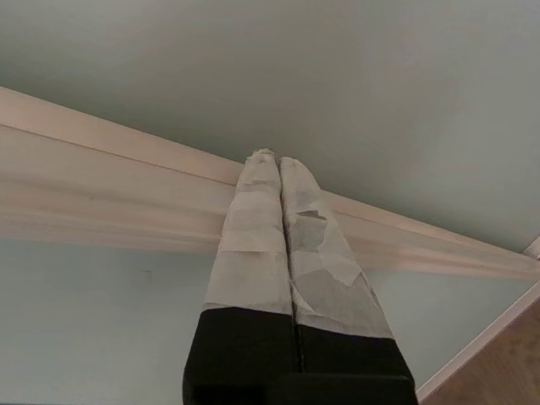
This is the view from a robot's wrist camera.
[request] Looking at this photo, what's the depth of pixel (494, 355)?
[reply] around 76.0cm
[request] how far apart pixel (539, 388) and pixel (494, 355)
[reply] around 7.4cm
[request] How far back from the lens is pixel (449, 400)?
[reply] around 78.8cm
